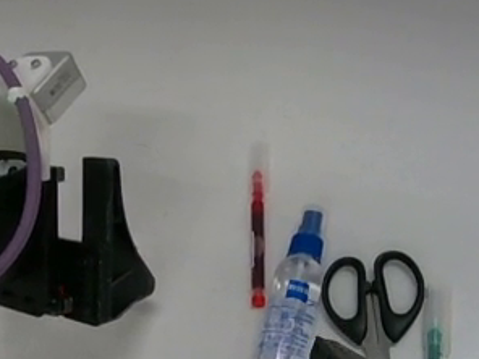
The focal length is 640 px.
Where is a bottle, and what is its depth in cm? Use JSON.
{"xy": [287, 335], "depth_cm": 39.9}
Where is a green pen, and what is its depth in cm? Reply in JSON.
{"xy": [437, 295], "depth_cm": 40.3}
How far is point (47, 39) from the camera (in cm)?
68.9
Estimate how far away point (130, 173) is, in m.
0.55
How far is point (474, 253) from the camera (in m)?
0.41
